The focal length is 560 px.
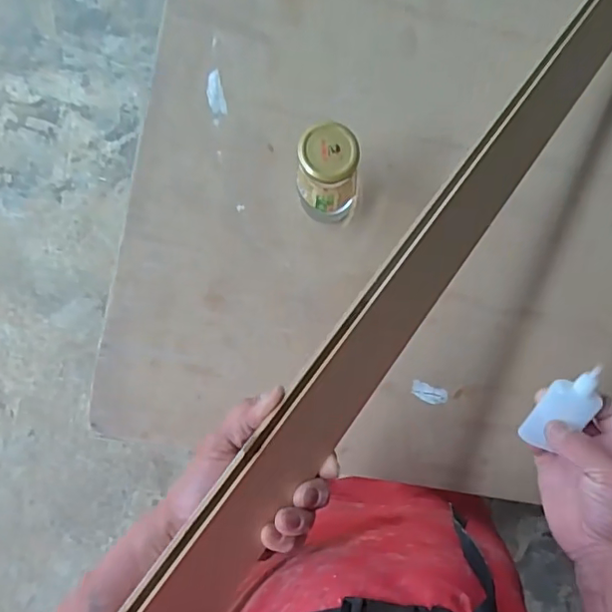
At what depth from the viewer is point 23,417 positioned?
56.97 inches

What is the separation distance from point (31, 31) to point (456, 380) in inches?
62.27

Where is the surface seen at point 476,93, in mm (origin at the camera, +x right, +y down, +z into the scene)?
(211, -251, 716)

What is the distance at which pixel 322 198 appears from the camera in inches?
24.27

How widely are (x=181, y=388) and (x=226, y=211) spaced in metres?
0.212

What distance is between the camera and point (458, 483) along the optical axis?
24.80 inches

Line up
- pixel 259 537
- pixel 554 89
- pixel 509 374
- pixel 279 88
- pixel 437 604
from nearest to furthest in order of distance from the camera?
1. pixel 437 604
2. pixel 259 537
3. pixel 554 89
4. pixel 509 374
5. pixel 279 88

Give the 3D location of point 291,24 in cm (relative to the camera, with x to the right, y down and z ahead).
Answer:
(-1.1, -32.7, 74.7)

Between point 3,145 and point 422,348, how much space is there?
1405 mm

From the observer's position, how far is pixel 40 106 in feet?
5.452

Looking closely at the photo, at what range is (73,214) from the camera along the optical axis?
1.571 metres

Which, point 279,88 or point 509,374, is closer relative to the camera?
point 509,374

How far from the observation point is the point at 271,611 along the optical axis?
0.377m

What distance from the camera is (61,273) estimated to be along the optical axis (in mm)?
1521

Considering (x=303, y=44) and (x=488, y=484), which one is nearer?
(x=488, y=484)

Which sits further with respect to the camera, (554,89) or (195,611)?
(554,89)

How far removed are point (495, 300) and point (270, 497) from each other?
1.239 feet

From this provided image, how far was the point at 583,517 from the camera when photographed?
1.394 ft

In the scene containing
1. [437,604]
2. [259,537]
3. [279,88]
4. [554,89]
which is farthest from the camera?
[279,88]

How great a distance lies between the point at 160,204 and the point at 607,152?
1.797 feet

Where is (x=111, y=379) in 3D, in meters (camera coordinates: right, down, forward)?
(-0.215, 0.087, 0.651)

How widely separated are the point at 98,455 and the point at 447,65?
3.832 feet

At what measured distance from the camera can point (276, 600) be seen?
38.4 centimetres
